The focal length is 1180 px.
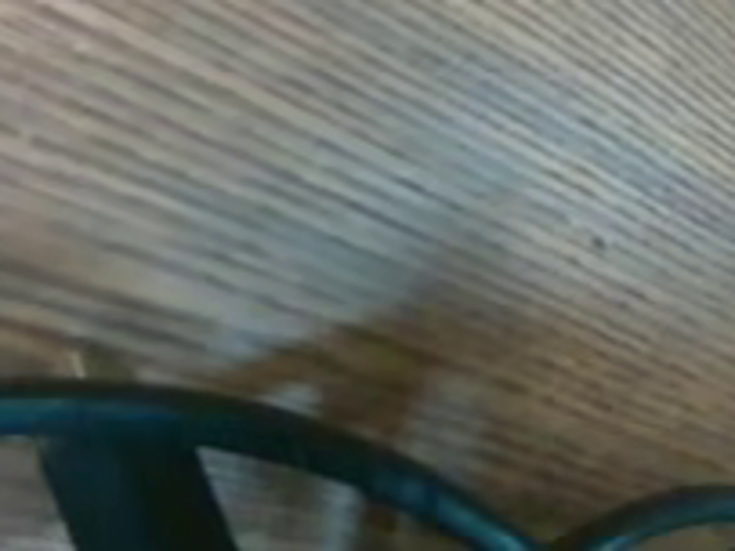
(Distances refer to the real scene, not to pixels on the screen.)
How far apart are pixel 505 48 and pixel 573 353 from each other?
0.052 meters

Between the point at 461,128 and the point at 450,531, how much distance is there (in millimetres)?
56

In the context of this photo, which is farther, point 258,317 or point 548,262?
point 548,262

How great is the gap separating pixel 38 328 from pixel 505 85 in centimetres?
7.0

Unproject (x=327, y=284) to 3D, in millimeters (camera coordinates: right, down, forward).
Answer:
(-5, 1, 166)

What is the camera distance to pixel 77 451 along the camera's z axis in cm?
14.9

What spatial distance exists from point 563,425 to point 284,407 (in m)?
0.057

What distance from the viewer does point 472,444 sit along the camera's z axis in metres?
0.185

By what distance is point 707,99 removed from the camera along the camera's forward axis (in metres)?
0.193

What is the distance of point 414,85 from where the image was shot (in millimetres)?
165

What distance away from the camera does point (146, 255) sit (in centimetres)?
15.3

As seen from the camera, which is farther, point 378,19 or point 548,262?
point 548,262

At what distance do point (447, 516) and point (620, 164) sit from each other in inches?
2.48

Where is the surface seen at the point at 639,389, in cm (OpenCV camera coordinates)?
(4.7, 2.0, 20.1)

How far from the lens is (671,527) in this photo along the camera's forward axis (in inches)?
7.99

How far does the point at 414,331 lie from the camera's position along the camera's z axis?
6.88 inches

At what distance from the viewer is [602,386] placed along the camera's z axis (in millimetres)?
196

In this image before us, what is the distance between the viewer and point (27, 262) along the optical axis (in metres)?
0.147

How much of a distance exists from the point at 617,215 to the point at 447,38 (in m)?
0.043

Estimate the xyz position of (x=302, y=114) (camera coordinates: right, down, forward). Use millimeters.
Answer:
(-8, -21, 158)
